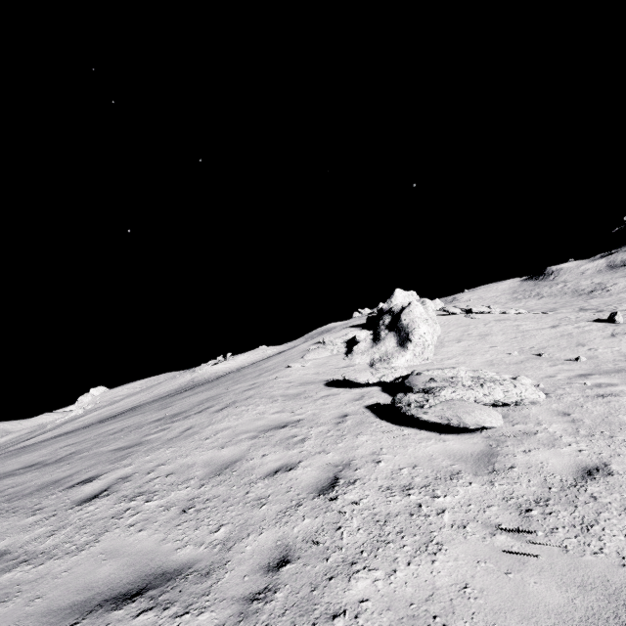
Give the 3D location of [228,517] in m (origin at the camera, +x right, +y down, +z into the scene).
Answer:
(-1.07, 2.58, 3.94)

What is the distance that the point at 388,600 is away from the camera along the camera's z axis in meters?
2.40

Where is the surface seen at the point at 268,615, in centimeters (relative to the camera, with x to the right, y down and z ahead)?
(-34, 233, 241)

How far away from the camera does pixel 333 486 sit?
4.19 metres

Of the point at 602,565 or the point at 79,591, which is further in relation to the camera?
the point at 79,591

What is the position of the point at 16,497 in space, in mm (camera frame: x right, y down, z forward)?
(-5920, 3677, 6242)

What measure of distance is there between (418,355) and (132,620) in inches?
441

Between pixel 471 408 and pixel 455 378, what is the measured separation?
2.08 metres

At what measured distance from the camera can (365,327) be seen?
21.1 m

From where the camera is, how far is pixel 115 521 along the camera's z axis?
4379mm

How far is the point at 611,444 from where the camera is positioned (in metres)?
4.58

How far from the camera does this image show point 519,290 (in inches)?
2852

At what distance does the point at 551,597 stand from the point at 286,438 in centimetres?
459

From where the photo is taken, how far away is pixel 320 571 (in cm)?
278

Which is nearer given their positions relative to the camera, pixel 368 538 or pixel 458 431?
pixel 368 538

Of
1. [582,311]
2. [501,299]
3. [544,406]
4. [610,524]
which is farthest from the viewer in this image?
[501,299]

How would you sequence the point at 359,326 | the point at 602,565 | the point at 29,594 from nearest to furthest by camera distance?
the point at 602,565
the point at 29,594
the point at 359,326

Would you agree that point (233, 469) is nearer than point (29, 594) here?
No

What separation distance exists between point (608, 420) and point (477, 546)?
4.46 metres

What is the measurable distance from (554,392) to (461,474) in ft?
16.0

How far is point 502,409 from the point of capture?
6.46 metres

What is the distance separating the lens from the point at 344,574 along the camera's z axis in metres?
2.71

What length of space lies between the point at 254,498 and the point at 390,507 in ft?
6.08
